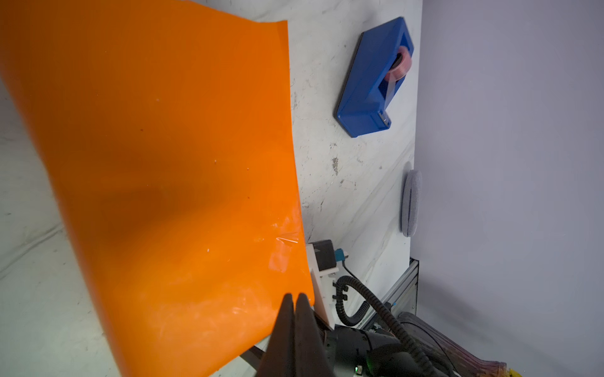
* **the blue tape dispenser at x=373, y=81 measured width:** 8.0 cm
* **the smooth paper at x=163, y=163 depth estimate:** 11.9 cm
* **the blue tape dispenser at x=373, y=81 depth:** 29.3 cm
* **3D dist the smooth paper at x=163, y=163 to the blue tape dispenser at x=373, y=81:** 27.9 cm
